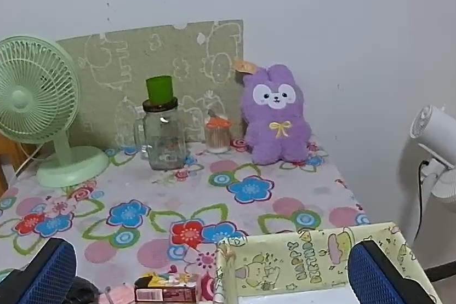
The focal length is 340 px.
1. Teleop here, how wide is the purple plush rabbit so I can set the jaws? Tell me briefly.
Around 12.2 cm, I'd say.
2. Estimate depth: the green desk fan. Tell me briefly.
Somewhere near 52.0 cm.
